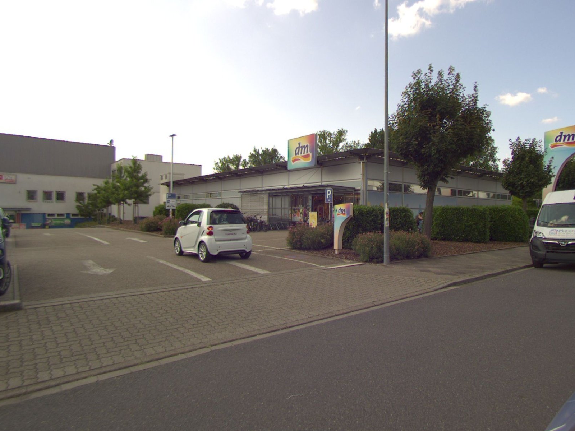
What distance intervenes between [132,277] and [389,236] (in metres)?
8.37

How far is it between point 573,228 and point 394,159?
13.2 m

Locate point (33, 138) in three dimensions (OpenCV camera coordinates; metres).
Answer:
(-36.03, -10.52, 52.31)

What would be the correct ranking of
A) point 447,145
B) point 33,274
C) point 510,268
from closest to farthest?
point 33,274
point 510,268
point 447,145

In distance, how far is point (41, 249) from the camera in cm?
1396

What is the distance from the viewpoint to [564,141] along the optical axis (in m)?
27.5

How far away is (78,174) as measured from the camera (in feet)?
183

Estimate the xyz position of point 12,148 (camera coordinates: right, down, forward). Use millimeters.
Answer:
(-37920, -8951, 50918)

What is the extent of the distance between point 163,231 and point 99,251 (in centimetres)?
771

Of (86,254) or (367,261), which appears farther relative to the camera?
(86,254)

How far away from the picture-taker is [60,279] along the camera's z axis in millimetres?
7722

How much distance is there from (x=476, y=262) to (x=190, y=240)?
9034mm

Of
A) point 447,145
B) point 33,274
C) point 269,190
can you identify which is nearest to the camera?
point 33,274

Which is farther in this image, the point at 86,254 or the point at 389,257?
the point at 86,254

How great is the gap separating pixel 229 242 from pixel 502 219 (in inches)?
604

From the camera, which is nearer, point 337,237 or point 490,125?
point 337,237

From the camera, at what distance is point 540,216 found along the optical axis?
11164 mm

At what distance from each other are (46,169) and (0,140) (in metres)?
6.02

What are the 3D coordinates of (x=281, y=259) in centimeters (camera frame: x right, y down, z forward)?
(-16, 130, 1098)

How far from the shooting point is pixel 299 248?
44.6 feet

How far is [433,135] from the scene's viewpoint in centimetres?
1507

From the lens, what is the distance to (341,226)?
12245 mm

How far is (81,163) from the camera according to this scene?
56.0 meters
